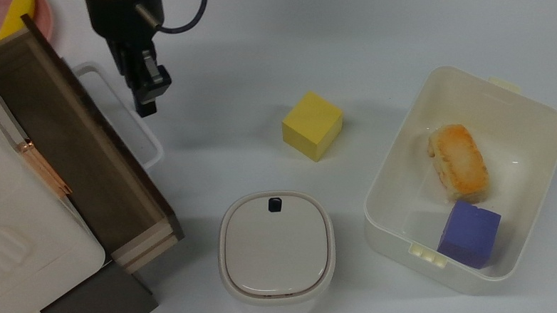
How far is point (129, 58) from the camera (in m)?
0.676
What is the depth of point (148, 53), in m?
0.665
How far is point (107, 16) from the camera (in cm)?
62.3
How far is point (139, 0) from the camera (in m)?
0.623
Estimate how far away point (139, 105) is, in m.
0.741
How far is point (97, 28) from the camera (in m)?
0.641
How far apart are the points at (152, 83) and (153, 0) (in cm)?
8.6
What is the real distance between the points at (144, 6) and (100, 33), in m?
0.058
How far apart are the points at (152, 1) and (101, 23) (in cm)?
5.6
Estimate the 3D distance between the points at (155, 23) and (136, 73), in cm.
7.0
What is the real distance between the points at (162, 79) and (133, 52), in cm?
4.0
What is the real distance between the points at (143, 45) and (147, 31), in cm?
1.6
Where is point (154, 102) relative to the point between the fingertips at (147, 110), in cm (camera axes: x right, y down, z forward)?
1.2, -0.9, -1.1
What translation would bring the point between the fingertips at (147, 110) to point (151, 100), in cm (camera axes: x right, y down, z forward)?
1.2, -1.1, -2.6
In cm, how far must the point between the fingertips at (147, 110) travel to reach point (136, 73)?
8.0
